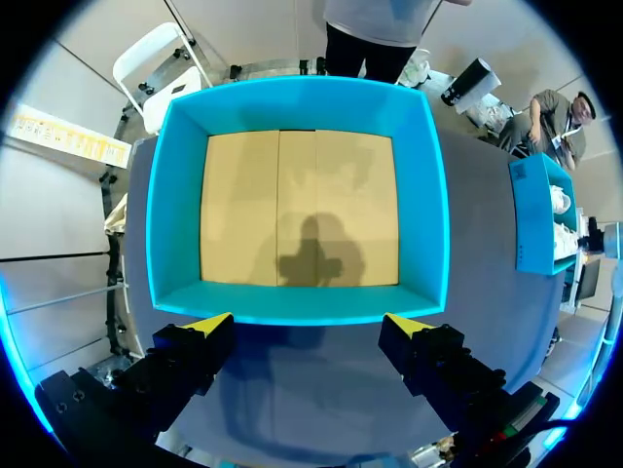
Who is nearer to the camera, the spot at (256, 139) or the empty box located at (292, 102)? The empty box located at (292, 102).
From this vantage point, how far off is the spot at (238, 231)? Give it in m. 0.337 m.
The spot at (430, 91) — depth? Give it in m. 1.154 m.
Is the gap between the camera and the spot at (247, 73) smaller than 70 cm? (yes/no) No.
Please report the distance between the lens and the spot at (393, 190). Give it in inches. 13.4 in.
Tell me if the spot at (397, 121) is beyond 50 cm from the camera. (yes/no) No.
